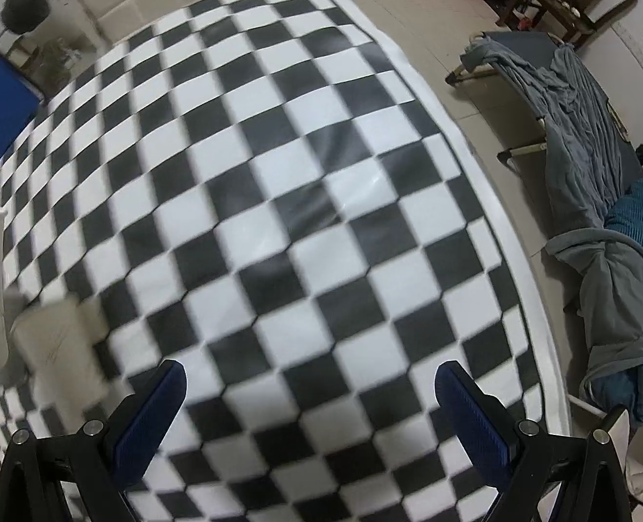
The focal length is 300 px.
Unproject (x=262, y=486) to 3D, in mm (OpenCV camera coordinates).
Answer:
(-44, 175, 183)

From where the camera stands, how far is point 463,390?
0.284 feet

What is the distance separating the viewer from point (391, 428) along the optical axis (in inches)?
7.45

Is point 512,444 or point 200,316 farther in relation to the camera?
point 200,316

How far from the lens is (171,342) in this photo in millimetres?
196

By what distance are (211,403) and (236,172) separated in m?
0.17

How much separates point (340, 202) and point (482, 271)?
0.384 ft

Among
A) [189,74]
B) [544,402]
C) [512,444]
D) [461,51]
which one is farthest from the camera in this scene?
[461,51]

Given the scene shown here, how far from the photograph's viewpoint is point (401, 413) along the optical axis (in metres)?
0.19

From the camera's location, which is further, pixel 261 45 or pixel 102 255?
pixel 261 45

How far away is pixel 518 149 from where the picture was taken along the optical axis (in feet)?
2.93

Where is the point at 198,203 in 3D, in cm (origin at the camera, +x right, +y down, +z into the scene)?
(-9.0, -4.3, 20.7)

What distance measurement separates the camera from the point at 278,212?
206 millimetres

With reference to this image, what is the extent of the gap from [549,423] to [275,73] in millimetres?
396

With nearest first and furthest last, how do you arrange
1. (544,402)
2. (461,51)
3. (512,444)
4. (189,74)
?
1. (512,444)
2. (544,402)
3. (189,74)
4. (461,51)

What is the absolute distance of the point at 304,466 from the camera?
186 mm

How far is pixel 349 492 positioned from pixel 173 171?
288 millimetres

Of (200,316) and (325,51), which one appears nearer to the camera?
(200,316)

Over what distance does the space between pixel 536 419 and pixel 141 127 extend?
436 millimetres

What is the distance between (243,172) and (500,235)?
200mm

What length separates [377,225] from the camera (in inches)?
8.08

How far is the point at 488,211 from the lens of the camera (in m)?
0.21

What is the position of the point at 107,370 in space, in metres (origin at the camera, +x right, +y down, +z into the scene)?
(-0.179, 0.090, 0.192)
